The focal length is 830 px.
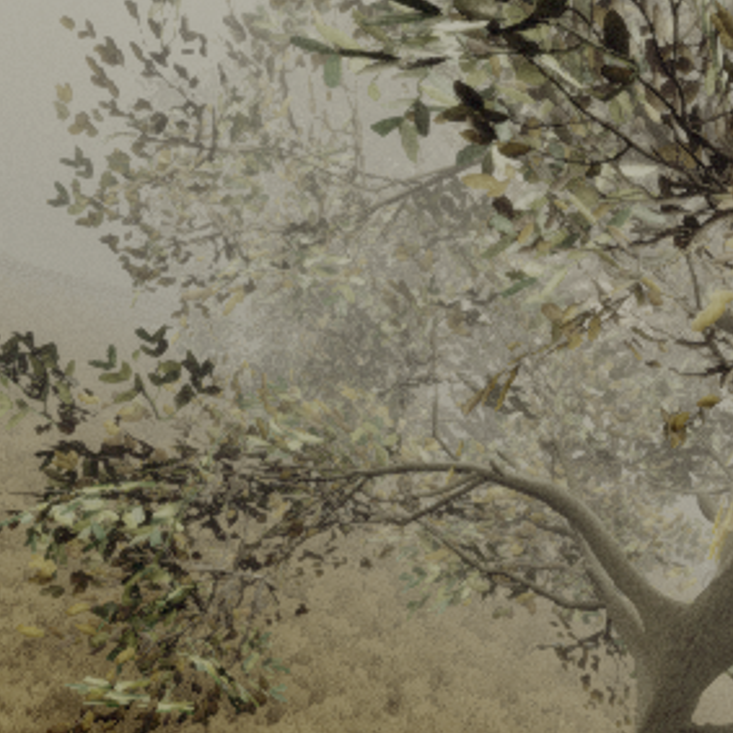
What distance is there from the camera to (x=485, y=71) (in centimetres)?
421

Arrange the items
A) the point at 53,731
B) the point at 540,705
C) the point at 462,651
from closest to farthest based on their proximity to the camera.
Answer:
the point at 53,731 < the point at 540,705 < the point at 462,651

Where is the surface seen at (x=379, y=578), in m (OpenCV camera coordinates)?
(0.31, 3.95, 15.16)

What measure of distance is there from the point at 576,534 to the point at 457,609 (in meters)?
7.69

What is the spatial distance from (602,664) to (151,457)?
11229 mm

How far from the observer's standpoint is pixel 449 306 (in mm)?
8711

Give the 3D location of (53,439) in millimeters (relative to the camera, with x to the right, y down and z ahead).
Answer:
(-6032, 1601, 18212)

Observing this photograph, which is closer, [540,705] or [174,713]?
[174,713]

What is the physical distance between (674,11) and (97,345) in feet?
103

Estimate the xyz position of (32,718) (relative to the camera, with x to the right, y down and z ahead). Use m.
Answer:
(-2.98, 3.28, 8.06)

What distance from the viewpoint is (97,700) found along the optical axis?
18.6 feet

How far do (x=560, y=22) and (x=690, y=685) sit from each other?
5.31 metres

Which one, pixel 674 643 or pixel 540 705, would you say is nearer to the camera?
pixel 674 643

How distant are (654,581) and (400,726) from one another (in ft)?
68.9

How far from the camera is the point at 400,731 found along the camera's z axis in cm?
964

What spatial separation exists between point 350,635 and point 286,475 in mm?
6388

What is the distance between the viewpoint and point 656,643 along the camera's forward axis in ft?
20.5

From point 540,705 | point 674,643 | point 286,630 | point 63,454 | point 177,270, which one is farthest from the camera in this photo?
point 177,270

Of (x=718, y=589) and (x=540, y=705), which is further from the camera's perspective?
(x=540, y=705)

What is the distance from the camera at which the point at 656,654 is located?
623 centimetres

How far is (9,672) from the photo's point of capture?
856 centimetres

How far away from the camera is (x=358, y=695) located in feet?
34.8

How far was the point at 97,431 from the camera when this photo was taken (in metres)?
18.7
